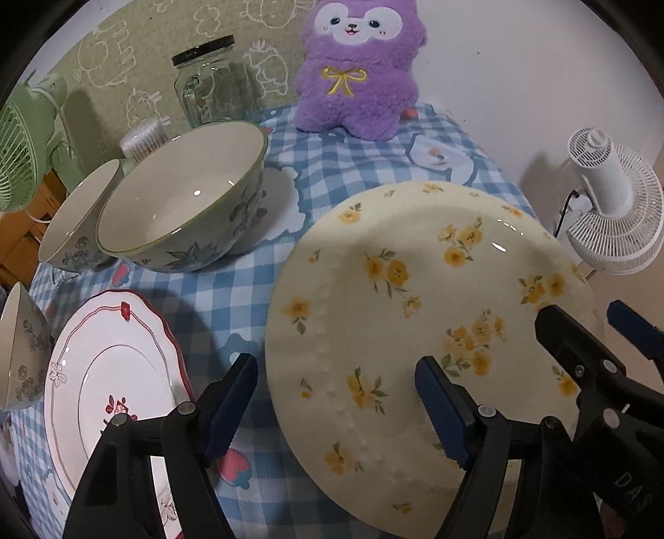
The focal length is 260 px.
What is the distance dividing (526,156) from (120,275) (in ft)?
2.282

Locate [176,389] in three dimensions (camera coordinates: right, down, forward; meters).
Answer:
(-0.075, 0.047, 0.098)

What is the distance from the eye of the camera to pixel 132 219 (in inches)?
5.33

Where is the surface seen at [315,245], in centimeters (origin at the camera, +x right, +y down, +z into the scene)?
(-1.0, -2.3, 12.8)

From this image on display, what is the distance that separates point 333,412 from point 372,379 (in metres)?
0.030

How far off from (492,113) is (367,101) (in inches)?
11.53

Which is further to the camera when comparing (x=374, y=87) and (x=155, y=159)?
(x=374, y=87)

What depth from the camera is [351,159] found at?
0.706 feet

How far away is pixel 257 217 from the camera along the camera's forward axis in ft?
0.621

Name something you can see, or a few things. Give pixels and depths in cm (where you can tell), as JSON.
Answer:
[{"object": "fuzzy purple plush toy", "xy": [357, 71], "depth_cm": 17.7}, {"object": "blue-and-white checked tablecloth", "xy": [249, 290], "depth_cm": 15.8}, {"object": "glass jar", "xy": [212, 83]}, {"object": "yellow plate", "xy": [415, 332], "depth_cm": 13.2}, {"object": "large green-rimmed bowl", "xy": [187, 207], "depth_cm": 16.2}, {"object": "smaller bowl", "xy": [79, 220]}]

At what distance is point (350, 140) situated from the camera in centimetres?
23.8

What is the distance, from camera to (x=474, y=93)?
274 mm

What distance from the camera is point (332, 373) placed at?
0.100 metres

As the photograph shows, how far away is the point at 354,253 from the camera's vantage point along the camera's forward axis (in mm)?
132

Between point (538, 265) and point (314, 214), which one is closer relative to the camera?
point (538, 265)

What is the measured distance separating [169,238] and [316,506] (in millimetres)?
149

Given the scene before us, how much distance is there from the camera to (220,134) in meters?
0.148

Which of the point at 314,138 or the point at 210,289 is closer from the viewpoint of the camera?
the point at 210,289
